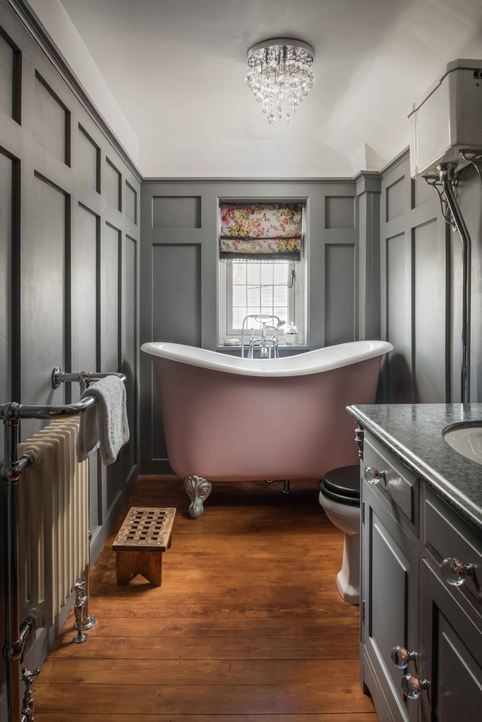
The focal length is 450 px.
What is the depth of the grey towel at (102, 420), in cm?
128.3
